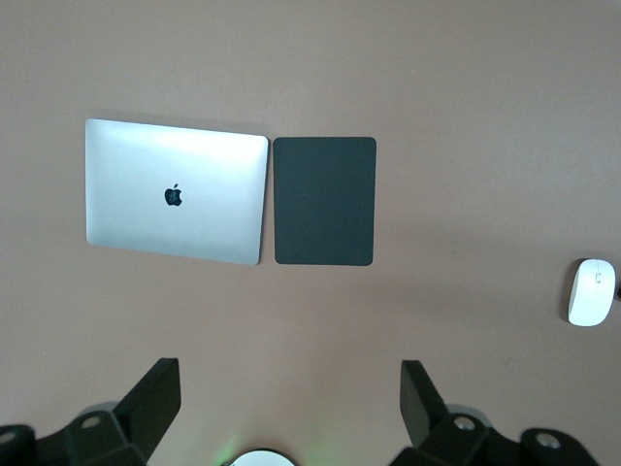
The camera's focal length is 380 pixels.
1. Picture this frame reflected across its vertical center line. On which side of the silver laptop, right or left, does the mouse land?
Left.
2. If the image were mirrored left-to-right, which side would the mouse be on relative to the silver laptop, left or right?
Left.
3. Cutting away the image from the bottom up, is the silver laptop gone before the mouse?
No.
